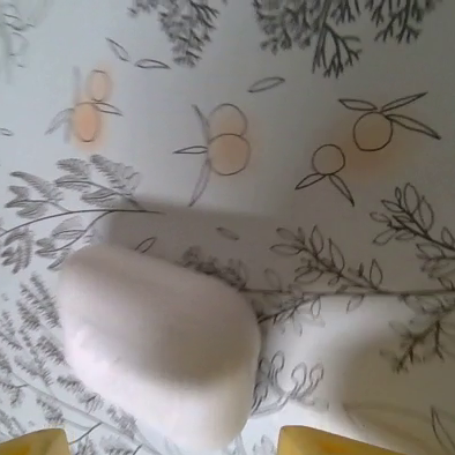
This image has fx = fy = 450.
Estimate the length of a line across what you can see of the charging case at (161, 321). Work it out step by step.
True span ≈ 3.8 cm
Endpoints: (130, 412), (181, 267)
Span in pixels = sqrt((181 - 130)^2 + (412 - 267)^2) = 154 px
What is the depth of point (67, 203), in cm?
14.1
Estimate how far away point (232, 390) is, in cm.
9.8
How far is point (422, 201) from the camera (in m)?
0.077
